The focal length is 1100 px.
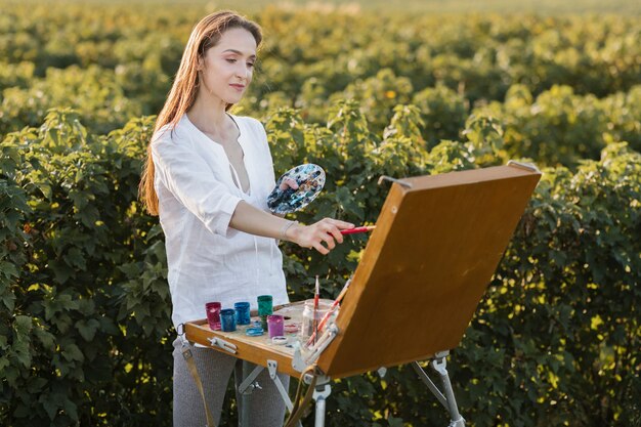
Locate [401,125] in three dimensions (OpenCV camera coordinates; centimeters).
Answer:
(41, -45, 557)

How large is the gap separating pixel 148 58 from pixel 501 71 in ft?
14.5

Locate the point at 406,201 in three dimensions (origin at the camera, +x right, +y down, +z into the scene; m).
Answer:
(0.21, -0.03, 2.71)

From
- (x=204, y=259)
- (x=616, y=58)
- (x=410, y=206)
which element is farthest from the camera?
(x=616, y=58)

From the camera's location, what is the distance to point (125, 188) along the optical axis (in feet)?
15.2

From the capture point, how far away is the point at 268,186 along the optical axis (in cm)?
363

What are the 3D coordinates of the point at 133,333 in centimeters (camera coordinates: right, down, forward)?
(-75, 48, 441)

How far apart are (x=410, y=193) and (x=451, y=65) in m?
10.8

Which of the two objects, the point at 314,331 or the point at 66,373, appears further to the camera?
the point at 66,373

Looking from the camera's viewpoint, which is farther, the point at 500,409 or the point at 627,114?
the point at 627,114

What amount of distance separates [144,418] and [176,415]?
1198mm

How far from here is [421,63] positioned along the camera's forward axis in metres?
13.8

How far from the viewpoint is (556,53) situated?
15.7 metres

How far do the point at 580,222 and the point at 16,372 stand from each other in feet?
8.28

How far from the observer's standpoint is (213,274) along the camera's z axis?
3.43 m

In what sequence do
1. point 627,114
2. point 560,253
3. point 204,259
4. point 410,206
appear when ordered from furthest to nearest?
point 627,114, point 560,253, point 204,259, point 410,206

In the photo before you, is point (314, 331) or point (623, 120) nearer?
point (314, 331)

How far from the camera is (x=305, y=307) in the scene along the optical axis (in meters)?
3.19

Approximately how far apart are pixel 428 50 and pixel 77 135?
10.9m

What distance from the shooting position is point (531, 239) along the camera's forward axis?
16.2 ft

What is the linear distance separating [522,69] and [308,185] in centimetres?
1086

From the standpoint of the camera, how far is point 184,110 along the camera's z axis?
3.47m

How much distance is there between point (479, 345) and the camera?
5.02 m
